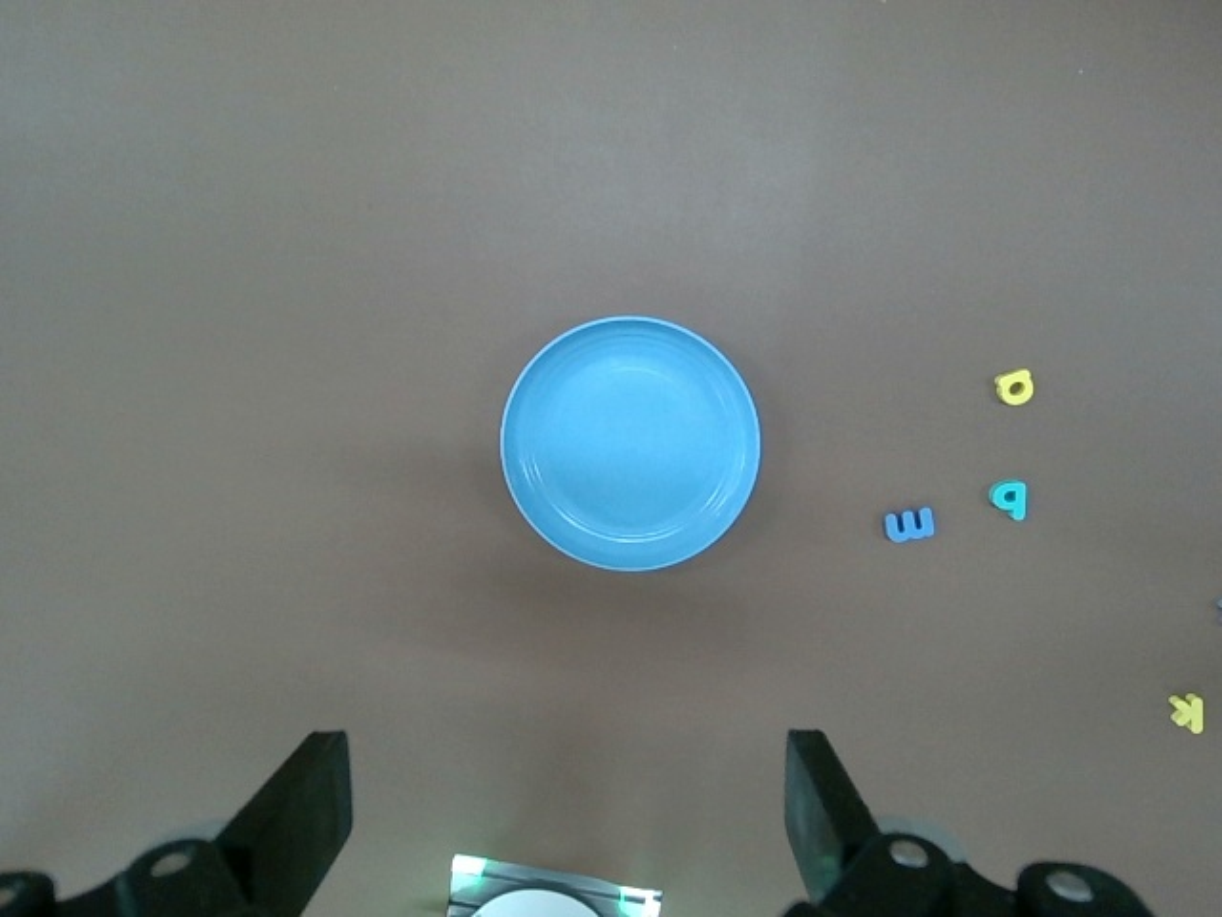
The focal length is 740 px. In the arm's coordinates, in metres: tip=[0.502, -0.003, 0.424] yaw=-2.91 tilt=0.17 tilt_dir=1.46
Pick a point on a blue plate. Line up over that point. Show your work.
Blue plate: at (631, 428)
Where the gripper would land: (634, 411)
Gap right in the picture ≈ -0.003 m
Gap up in the picture ≈ -0.014 m
Picture right, in the arm's axes = (cos(yaw), sin(yaw)) = (cos(-2.91), sin(-2.91)) = (-0.973, -0.230)
Picture up, in the arm's axes = (-sin(yaw), cos(yaw)) = (0.230, -0.973)
Move = gap right · picture right + gap up · picture up = -0.003 · (-0.973, -0.230) + (-0.014) · (0.230, -0.973) = (0.000, 0.014) m
Target = tip + move = (0.502, -0.003) + (0.000, 0.014) = (0.502, 0.011) m
Distance to move = √(0.000² + 0.014²) = 0.014 m
Lined up before moving (within 0.02 m)? 0.014 < 0.02, so yes
